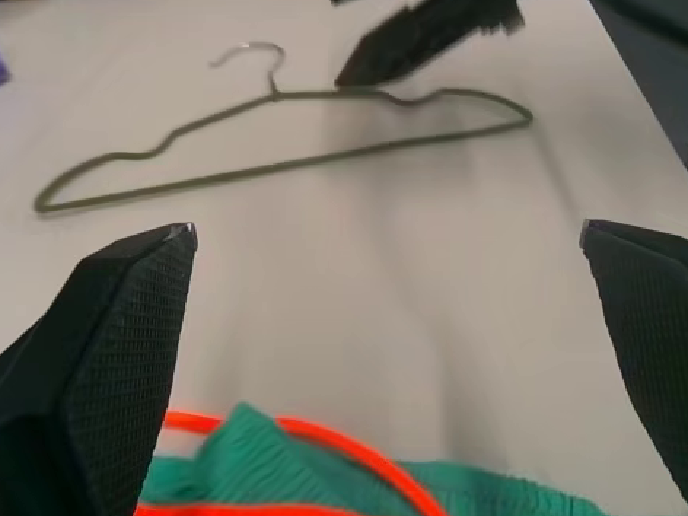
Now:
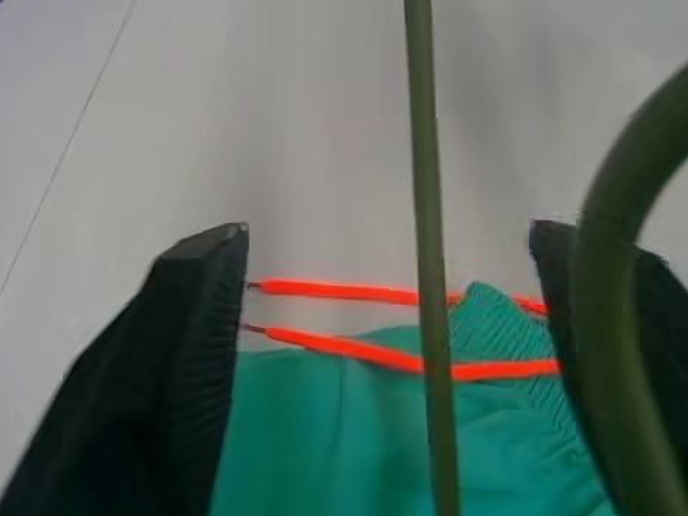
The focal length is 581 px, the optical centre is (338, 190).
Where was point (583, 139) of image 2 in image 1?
[444, 242]
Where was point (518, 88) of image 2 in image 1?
[387, 190]
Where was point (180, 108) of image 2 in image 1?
[41, 221]
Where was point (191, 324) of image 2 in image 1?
on the gripper
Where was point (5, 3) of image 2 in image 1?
out of view
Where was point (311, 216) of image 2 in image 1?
hidden
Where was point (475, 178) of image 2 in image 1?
[309, 287]
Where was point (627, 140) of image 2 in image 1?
on the gripper
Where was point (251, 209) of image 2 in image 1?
hidden
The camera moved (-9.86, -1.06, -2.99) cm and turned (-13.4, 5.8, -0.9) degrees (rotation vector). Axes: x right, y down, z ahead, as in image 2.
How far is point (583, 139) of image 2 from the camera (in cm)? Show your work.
In image 1: (444, 242)
Lens distortion: small
With the camera's turn undone = (444, 242) rotated by (13.4, -5.8, 0.9) degrees = (385, 107)
Disparity in x = 385 - 583 = -198 px
Pixels from centre = 385 - 338 = 47 px
Depth = (focal length · move right - pixels from centre · move ahead) / disparity = (581 · (-9.86) - 47 · (-2.99)) / (-198) = (-5728.66 - (-140.53)) / (-198) = -5588.13 / (-198) = 28.2 cm
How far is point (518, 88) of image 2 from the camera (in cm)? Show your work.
In image 1: (387, 190)
Lens distortion: small
With the camera's turn undone = (387, 190) rotated by (13.4, -5.8, 0.9) degrees = (329, 52)
Disparity in x = 329 - 518 = -189 px
Pixels from centre = 329 - 338 = -9 px
Depth = (focal length · move right - pixels from centre · move ahead) / disparity = (581 · (-9.86) - (-9) · (-2.99)) / (-189) = (-5728.66 - 26.91) / (-189) = -5755.57 / (-189) = 30.5 cm
